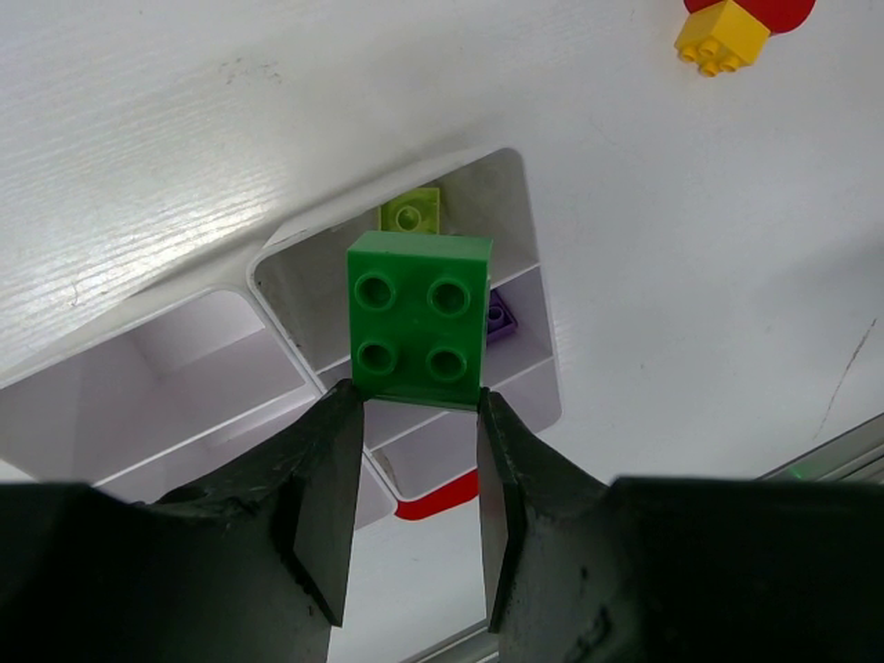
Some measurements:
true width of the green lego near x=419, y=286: 3.1cm
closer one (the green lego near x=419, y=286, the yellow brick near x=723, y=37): The green lego
